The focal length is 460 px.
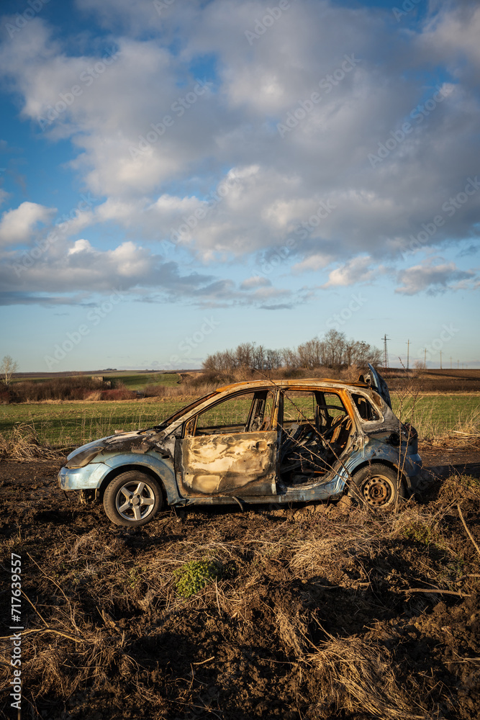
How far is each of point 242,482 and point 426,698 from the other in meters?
3.23

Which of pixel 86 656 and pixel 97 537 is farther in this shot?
pixel 97 537

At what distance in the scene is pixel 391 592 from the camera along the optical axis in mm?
3812

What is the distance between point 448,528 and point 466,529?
1.09 metres

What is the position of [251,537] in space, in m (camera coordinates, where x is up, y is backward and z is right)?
(-1.90, -4.91, 0.12)

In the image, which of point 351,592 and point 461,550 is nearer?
point 351,592

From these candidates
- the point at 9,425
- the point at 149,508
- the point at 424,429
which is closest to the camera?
the point at 149,508

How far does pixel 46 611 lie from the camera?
3510mm

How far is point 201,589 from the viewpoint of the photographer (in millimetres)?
3760

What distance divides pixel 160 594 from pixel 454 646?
7.13ft

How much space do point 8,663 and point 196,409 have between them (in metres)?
3.38

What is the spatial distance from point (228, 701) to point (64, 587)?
189 cm

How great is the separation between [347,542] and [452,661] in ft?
5.26

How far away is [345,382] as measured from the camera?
621 centimetres

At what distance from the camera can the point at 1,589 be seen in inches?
154

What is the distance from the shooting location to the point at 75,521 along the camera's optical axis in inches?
229

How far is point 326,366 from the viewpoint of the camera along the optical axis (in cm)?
7025

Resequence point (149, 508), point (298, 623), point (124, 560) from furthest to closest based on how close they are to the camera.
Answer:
point (149, 508) > point (124, 560) > point (298, 623)

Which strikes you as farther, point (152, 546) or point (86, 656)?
point (152, 546)

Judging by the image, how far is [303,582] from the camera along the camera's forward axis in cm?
389

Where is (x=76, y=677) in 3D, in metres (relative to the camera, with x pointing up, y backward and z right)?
(-1.89, -2.73, -0.97)

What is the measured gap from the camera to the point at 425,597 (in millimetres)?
3758

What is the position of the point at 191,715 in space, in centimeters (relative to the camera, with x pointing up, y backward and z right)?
(-193, -249, -27)
